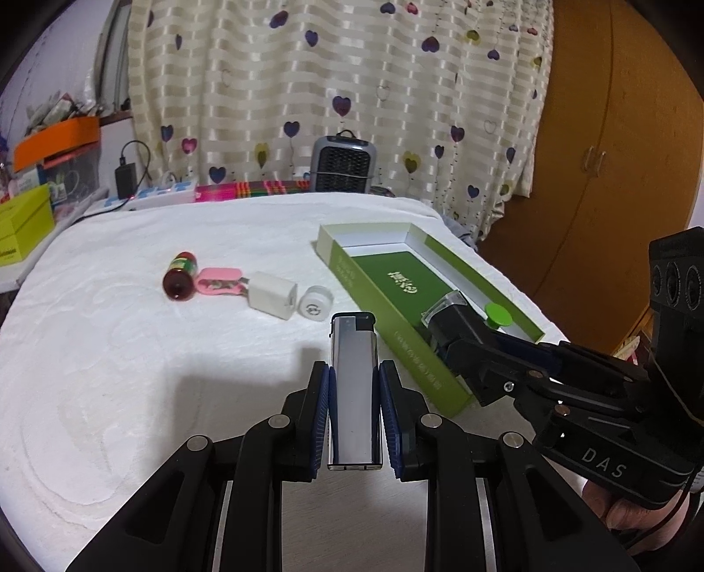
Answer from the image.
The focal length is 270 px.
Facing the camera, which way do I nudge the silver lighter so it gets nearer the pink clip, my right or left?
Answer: Right.
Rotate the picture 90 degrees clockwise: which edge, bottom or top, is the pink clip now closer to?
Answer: Top.
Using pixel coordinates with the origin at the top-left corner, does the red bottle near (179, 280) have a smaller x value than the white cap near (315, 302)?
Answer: Yes.
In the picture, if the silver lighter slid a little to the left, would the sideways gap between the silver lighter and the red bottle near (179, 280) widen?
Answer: No.
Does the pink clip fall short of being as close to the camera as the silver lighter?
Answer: Yes.
